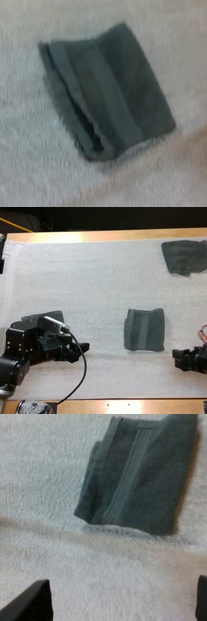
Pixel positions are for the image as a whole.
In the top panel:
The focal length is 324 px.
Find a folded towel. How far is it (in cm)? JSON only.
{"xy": [104, 91], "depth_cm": 39.7}
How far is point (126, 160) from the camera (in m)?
0.383
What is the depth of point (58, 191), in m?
0.330
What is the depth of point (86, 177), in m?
0.351
